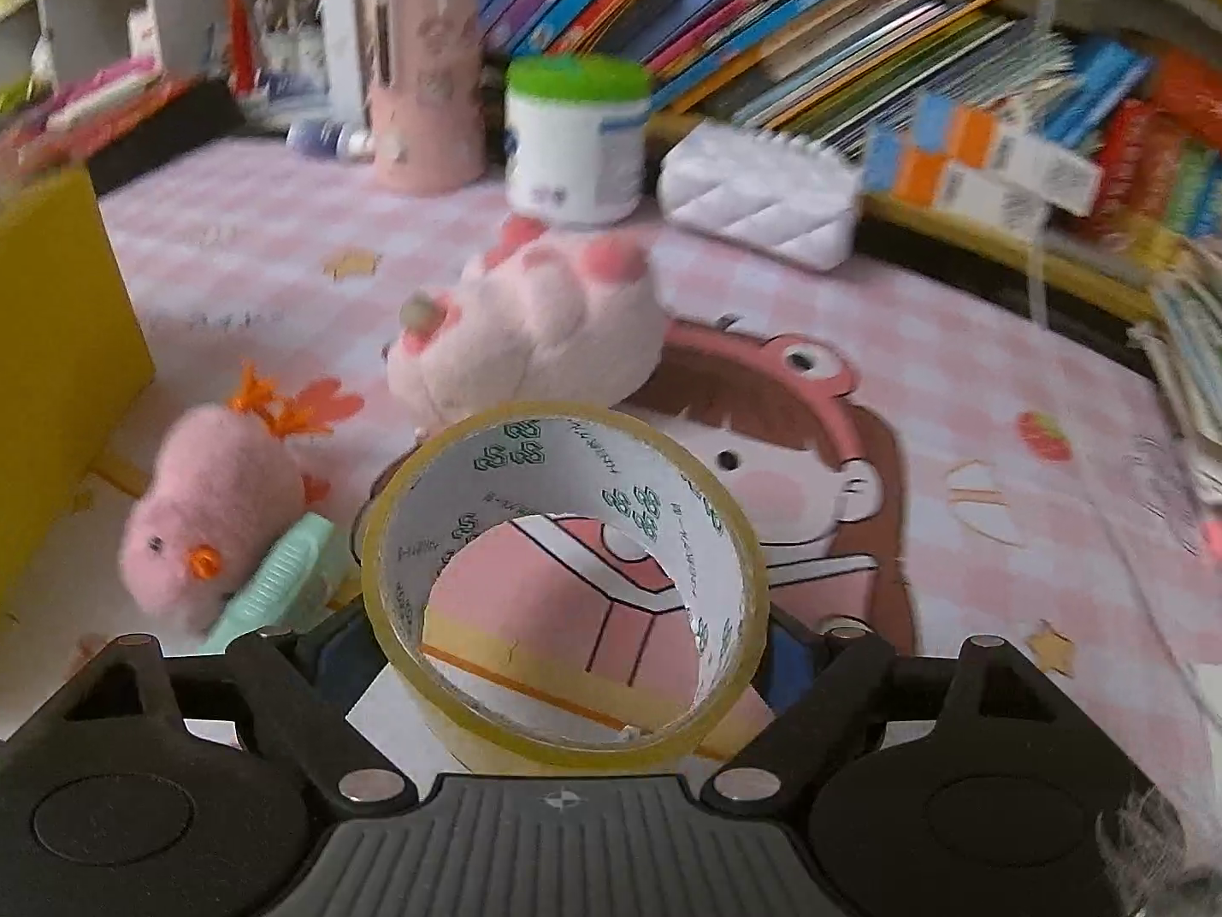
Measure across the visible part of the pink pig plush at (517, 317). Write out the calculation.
True span ≈ 9.5 cm
Edge pixels: (396, 337), (658, 295)
Span in pixels = √((658 - 396)² + (337 - 295)²) = 265 px
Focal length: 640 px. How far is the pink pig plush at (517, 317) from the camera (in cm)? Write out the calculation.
Depth = focal length × true span / span in pixels = 640 × 9.5 / 265 = 22.9 cm
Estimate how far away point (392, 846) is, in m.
0.047
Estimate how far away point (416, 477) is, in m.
0.129
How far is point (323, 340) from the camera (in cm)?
30.0
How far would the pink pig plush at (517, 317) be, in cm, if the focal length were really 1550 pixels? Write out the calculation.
Depth = focal length × true span / span in pixels = 1550 × 9.5 / 265 = 55.6 cm
